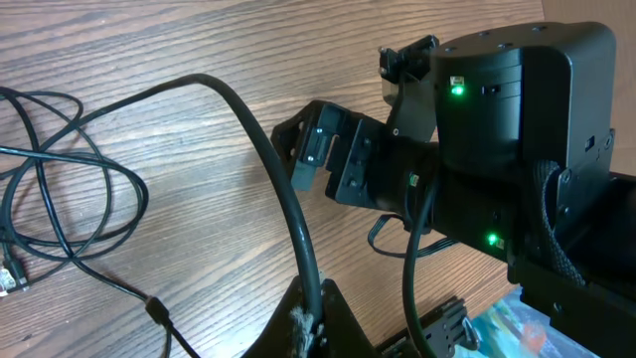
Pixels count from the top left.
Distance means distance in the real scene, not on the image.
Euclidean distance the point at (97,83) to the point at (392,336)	49.1 cm
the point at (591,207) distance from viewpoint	16.0 cm
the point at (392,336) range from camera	47.7 cm
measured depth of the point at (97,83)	31.7 cm
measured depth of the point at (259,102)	38.9 cm
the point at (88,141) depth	31.3 cm
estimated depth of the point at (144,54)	33.5 cm
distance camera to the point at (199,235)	35.8 cm
